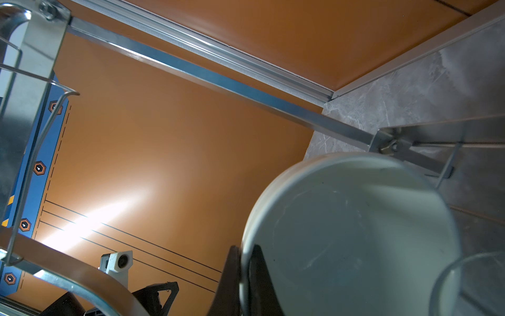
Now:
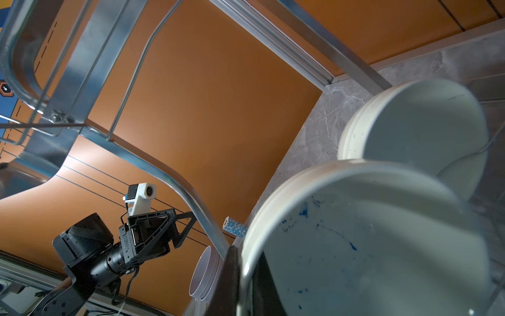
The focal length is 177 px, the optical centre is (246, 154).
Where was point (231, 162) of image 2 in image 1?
[236, 202]
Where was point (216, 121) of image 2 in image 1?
[215, 163]
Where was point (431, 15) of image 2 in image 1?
[416, 10]
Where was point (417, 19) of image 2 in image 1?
[400, 18]
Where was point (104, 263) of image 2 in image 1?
out of view
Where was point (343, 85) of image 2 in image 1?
[339, 103]
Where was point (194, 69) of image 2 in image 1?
[187, 117]
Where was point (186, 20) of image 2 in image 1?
[174, 76]
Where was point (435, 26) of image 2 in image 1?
[427, 19]
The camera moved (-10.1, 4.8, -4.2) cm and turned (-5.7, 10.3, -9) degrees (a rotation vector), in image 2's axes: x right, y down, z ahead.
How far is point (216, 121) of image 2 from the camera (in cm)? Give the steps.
Same point in image 1: (215, 163)
Lens distortion: small
With the camera's turn undone = (215, 163) rotated by (5.7, -10.3, 9) degrees = (181, 138)
Shift in x = 181 - 216 = -35 px
Pixels from centre = 181 - 246 = -65 px
Depth = (focal length * move right - pixels from centre * move ahead) / shift = (177 * (-10.1) - (-65) * (-4.2)) / (-35) = (-1787.7 - 273) / (-35) = -2060.7 / (-35) = 58.9 cm
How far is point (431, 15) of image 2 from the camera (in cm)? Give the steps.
Same point in image 1: (416, 10)
Lens distortion: small, but non-square pixels can throw off triangulation
Depth: about 28.2 cm
